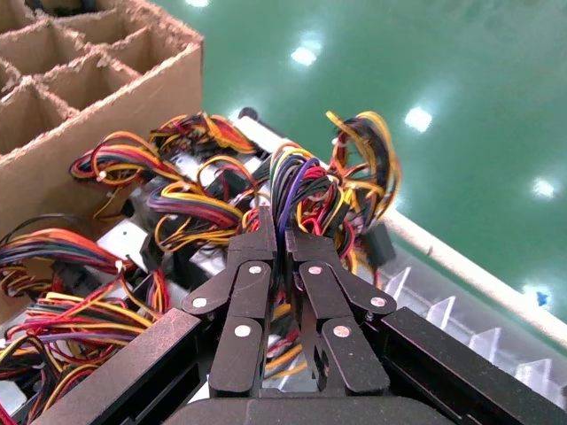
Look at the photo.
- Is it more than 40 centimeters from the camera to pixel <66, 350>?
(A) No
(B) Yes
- (A)
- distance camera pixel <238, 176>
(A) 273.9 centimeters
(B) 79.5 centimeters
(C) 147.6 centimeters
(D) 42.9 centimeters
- (D)
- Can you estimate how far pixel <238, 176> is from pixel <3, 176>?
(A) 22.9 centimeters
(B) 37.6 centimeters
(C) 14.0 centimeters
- (A)
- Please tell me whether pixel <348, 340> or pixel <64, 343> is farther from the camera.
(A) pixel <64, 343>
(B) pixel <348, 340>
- (A)
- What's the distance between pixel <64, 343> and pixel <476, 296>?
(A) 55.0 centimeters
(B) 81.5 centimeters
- (A)
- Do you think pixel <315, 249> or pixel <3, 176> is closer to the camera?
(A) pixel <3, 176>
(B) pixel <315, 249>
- (B)
